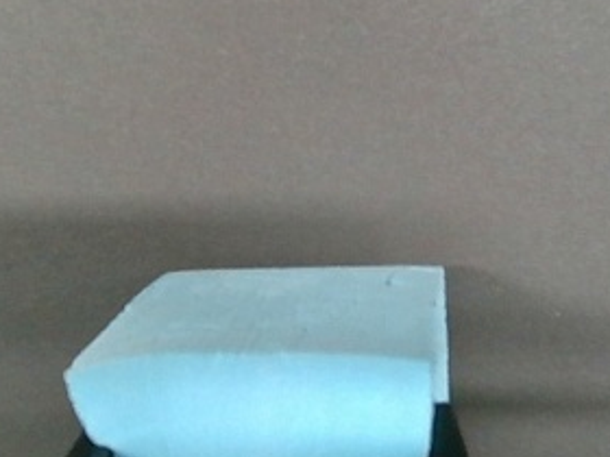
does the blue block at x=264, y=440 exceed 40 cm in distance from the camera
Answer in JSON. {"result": false}
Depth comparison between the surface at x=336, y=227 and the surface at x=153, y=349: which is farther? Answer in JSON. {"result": "surface at x=336, y=227"}
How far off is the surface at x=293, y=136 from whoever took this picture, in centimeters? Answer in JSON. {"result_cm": 19.4}
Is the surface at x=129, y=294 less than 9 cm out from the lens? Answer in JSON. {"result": false}
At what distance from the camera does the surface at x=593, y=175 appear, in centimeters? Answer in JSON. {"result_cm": 19.1}
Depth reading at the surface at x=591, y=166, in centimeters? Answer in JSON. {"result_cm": 19.0}
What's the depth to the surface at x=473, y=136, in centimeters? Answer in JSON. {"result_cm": 19.1}
